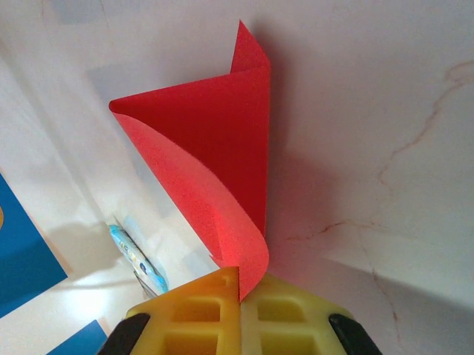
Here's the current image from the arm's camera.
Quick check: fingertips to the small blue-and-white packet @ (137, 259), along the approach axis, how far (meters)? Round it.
Roughly 0.27 m.

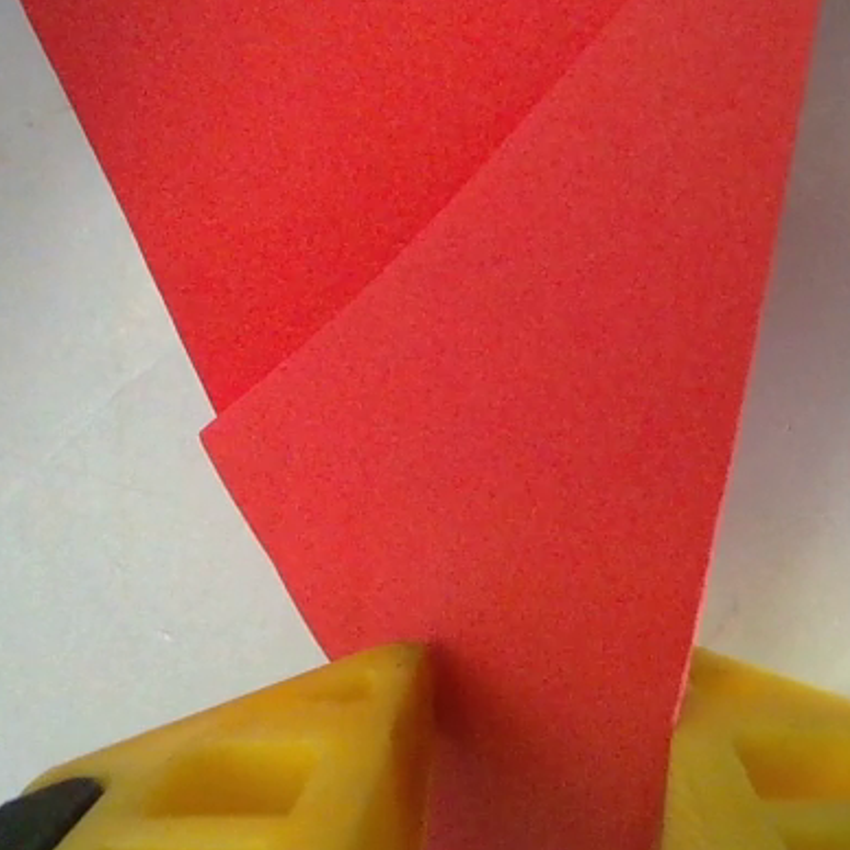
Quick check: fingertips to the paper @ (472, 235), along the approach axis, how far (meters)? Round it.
Roughly 0.02 m.

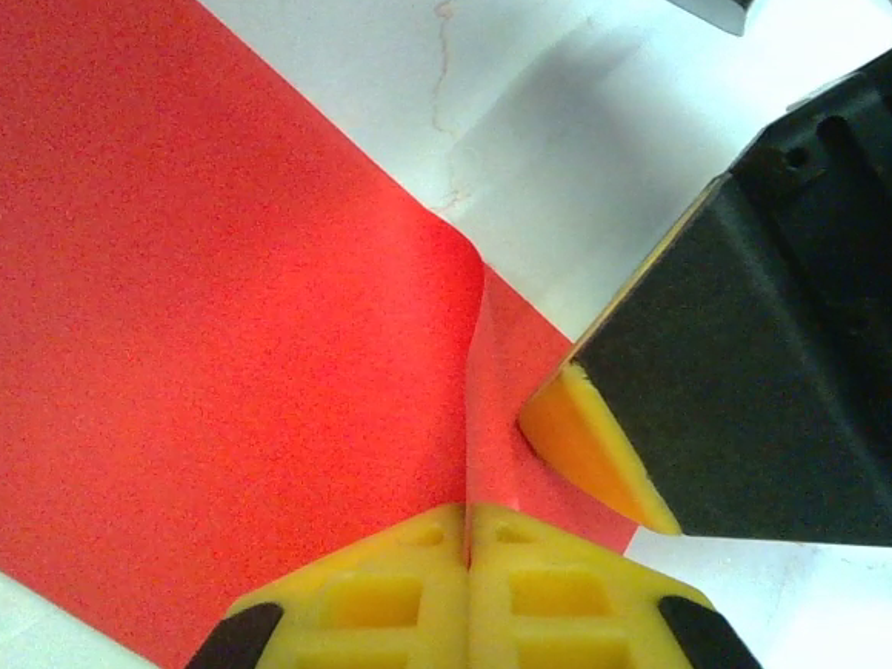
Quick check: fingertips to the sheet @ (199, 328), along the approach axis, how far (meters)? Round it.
Roughly 0.03 m.

